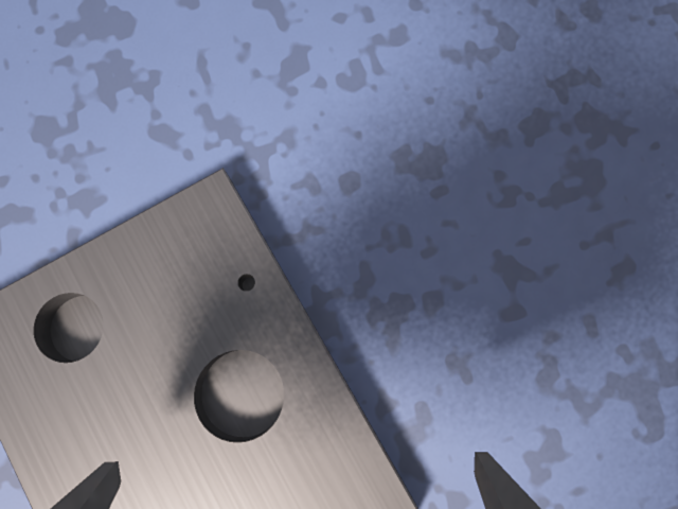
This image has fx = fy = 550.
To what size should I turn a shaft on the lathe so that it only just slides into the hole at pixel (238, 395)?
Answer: 23 mm.
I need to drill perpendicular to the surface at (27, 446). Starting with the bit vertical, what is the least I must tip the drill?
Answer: 0 degrees.
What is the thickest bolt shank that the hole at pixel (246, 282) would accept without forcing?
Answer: 5 mm.
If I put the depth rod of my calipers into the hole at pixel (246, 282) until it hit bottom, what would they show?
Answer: 8 mm.
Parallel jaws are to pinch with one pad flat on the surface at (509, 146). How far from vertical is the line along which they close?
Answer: 0 degrees.
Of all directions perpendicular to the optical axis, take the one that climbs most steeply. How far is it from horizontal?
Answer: 9 degrees.
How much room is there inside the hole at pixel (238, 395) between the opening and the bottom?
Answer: 8 mm.
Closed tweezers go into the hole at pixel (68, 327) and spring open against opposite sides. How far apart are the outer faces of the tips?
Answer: 18 mm.
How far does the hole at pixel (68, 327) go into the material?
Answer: 9 mm.
